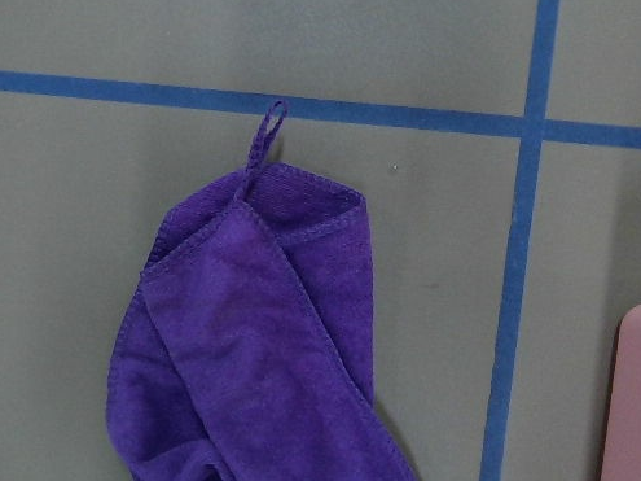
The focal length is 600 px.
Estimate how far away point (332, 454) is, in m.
0.272
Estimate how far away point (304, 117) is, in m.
0.286
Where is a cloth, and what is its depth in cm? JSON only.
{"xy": [260, 455], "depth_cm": 26.8}
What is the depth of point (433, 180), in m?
0.284
